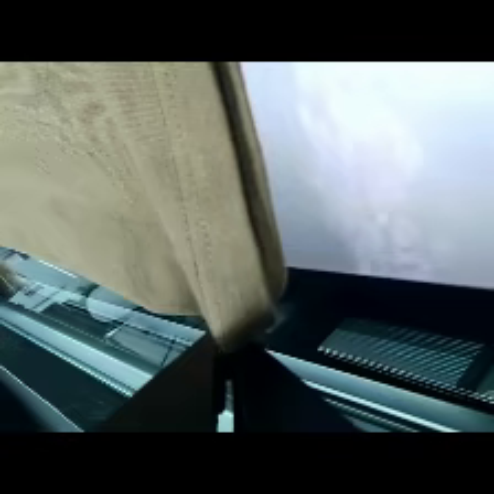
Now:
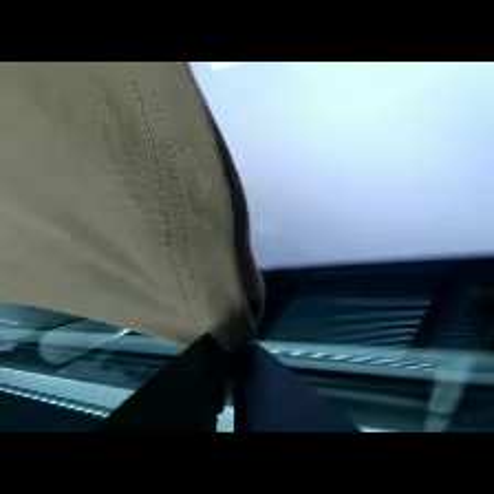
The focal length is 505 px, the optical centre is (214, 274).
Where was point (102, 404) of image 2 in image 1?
[134, 386]
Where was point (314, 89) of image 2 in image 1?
out of view
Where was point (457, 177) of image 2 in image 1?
out of view
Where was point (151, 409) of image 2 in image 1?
on the gripper
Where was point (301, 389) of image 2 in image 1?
on the gripper
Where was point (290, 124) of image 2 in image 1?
out of view
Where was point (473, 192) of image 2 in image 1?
out of view
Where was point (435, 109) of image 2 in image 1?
out of view
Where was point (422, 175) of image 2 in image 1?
out of view
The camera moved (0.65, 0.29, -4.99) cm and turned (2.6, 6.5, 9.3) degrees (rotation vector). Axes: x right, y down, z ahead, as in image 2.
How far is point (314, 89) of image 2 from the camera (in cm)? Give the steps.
Same point in image 1: out of view, so can't triangulate
Depth by eye ≈ 12.5 cm
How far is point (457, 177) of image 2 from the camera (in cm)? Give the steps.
Same point in image 1: out of view, so can't triangulate
Depth by eye ≈ 12.3 cm
